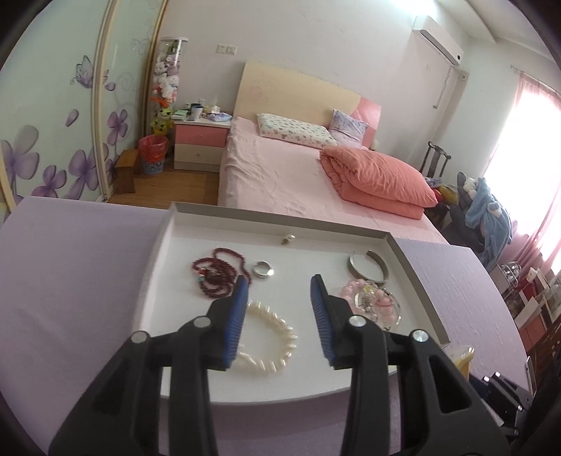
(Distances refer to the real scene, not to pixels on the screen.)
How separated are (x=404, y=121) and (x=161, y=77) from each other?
2638mm

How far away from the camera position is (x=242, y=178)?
0.997 metres

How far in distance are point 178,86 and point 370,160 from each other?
173.0cm

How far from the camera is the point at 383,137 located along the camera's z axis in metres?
2.194

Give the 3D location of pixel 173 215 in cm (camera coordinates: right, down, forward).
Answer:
(-12.6, -1.6, 23.3)

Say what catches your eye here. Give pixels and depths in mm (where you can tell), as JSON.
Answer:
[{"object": "pearl bracelet", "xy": [270, 336]}, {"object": "shallow grey tray", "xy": [280, 219], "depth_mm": 277}, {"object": "small pearl earring", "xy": [288, 239], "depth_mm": 279}, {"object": "silver ring", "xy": [263, 269]}, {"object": "silver cuff", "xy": [368, 268], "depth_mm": 288}, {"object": "pink bed", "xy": [280, 175], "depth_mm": 1126}]

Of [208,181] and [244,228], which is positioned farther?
[208,181]

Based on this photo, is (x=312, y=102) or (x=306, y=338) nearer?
(x=306, y=338)

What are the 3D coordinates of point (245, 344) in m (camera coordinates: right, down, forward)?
(-0.030, 0.101, 0.169)

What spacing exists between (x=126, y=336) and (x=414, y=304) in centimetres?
34.1

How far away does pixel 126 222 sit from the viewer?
0.228 metres

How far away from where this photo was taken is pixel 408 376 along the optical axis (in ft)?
0.170

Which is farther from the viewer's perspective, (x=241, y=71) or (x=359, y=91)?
(x=359, y=91)

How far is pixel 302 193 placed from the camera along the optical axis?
1.047 m

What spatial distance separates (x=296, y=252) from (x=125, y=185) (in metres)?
1.569

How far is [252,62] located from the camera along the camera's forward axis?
1.448 m

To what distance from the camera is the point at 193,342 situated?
0.206 feet

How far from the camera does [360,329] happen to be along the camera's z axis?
0.070 meters
